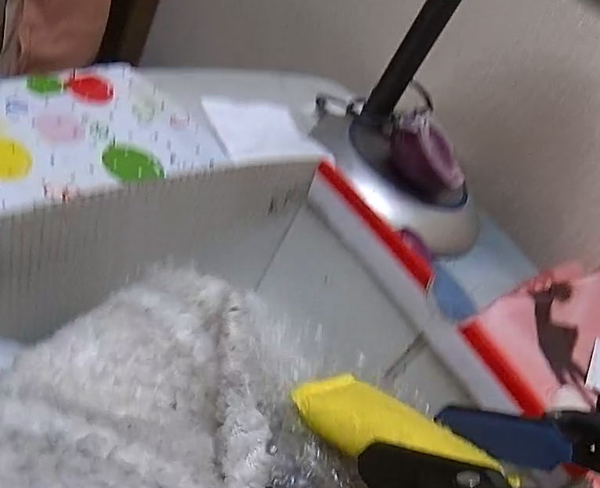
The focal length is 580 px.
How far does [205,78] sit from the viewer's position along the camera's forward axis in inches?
21.43

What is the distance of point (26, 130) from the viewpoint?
389mm

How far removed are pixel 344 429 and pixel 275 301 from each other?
0.523 feet

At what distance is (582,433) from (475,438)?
4.2 cm

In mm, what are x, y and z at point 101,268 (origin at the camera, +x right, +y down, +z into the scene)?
(-86, 9, 244)

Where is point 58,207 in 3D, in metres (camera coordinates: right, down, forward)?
(-0.088, -0.016, 0.203)

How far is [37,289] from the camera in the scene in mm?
222

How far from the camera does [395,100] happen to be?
1.679 ft

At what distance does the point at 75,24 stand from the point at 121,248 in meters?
0.739

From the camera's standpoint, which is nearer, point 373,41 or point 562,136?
point 562,136

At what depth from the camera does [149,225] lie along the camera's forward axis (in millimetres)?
248

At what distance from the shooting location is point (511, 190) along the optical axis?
0.624 meters

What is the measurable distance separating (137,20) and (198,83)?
0.507 metres

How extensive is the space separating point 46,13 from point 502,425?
867 mm

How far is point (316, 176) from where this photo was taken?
0.303 metres

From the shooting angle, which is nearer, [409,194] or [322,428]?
[322,428]

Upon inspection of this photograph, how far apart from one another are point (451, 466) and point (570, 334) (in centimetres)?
35.7

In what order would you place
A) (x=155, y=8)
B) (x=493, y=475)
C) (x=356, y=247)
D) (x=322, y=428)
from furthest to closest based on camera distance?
(x=155, y=8) > (x=356, y=247) > (x=322, y=428) > (x=493, y=475)

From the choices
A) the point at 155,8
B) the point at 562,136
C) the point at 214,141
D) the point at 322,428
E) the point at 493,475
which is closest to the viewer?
the point at 493,475

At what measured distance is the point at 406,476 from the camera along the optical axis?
17.0 centimetres

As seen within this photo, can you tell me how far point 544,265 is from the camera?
0.612m

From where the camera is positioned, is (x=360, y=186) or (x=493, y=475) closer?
(x=493, y=475)

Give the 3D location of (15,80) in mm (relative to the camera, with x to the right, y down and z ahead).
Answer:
(-223, -143, 425)
